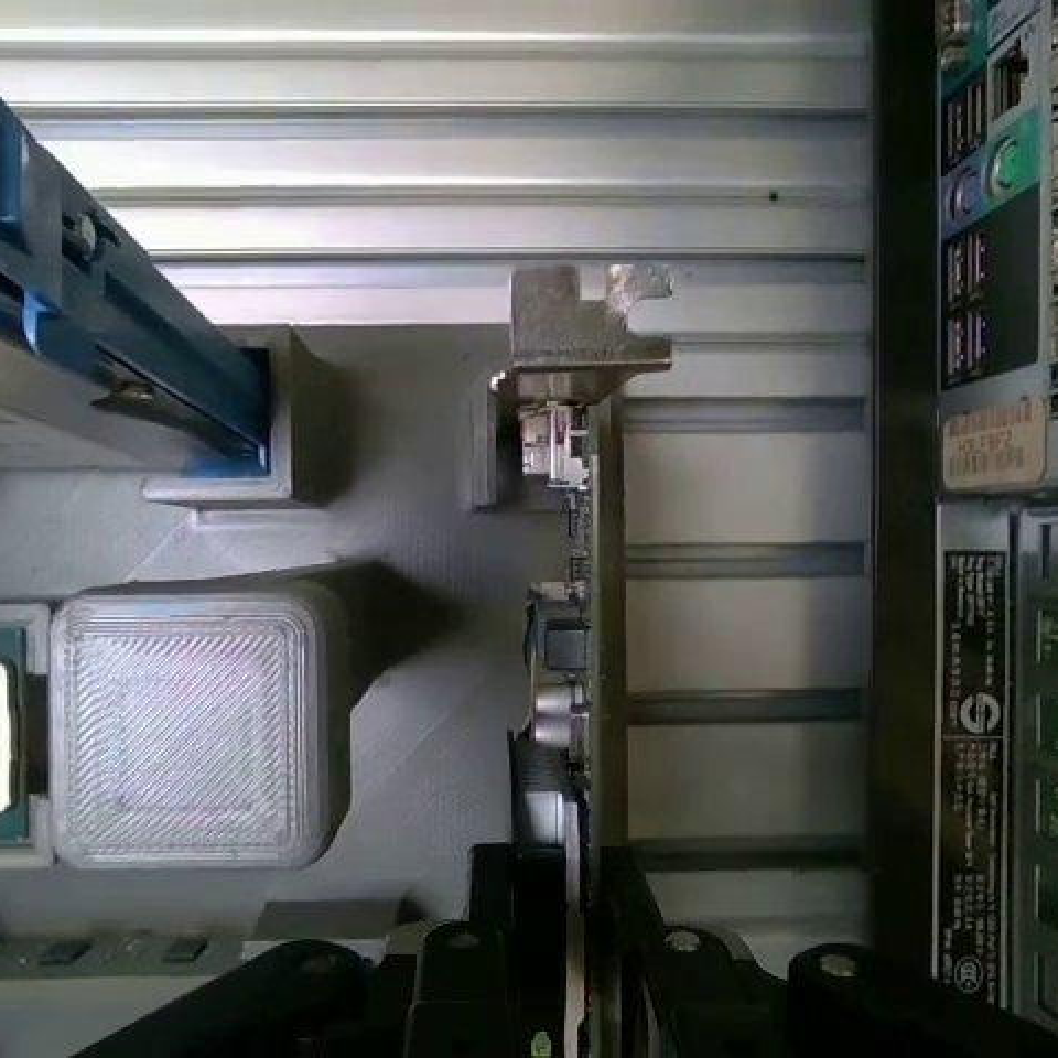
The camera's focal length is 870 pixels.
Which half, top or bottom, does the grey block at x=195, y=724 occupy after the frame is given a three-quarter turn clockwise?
bottom

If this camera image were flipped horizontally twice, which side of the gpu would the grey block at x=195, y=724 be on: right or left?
left

